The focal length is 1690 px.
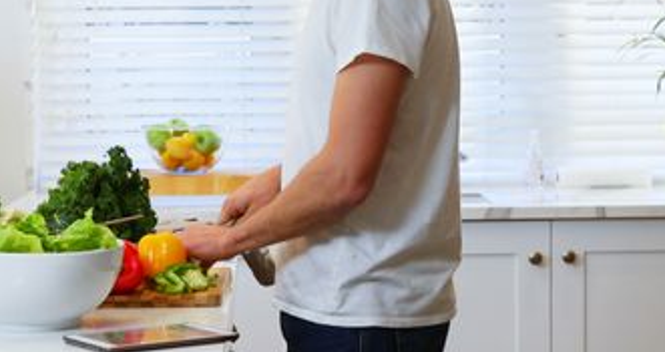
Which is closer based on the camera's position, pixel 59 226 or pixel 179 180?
pixel 59 226

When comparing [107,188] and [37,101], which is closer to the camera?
[107,188]

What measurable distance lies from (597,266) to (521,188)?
550 mm

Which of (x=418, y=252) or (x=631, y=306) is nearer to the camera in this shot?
(x=418, y=252)

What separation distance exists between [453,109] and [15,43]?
80.8 inches

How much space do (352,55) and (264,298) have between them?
1.59 meters

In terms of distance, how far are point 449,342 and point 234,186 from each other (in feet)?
2.00

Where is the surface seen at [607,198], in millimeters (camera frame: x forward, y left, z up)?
(3927, -642, -52)

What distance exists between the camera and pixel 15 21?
13.7 feet

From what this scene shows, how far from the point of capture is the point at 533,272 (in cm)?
374

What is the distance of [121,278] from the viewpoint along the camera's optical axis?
220 cm

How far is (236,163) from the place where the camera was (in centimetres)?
427

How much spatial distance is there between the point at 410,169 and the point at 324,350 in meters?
0.28

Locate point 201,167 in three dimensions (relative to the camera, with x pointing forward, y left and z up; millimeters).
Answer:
(3867, 299, 18)

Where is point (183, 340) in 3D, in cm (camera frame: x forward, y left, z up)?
(188, 17, -18)

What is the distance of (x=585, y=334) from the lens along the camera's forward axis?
12.3 ft

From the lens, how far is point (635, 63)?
4.30 meters

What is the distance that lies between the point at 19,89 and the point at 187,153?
0.60m

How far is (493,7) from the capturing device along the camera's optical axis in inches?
168

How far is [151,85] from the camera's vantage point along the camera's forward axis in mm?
4255

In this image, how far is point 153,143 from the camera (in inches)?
152
